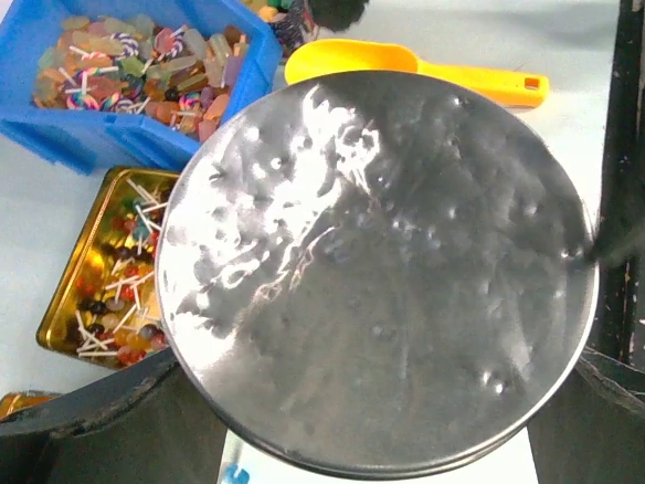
Input: When you look at this photo, can you tell me which of the two, the round silver lid at (377, 290) or the blue bin at (84, 138), is positioned farther away from the camera that took it?
Output: blue bin
Input: From this photo, how wide is the round silver lid at (377, 290) in cm? Round it. Leave out the unit.
Output: 8
